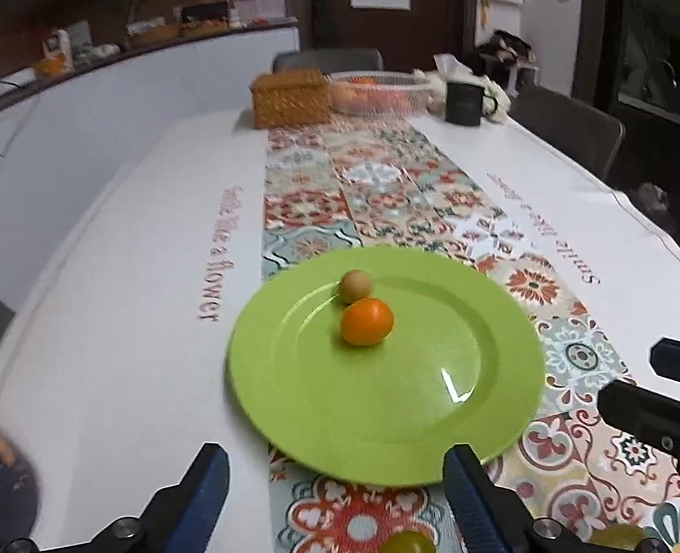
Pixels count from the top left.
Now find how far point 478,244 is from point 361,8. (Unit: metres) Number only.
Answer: 2.098
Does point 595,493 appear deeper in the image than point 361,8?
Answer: nope
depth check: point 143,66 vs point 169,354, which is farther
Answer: point 143,66
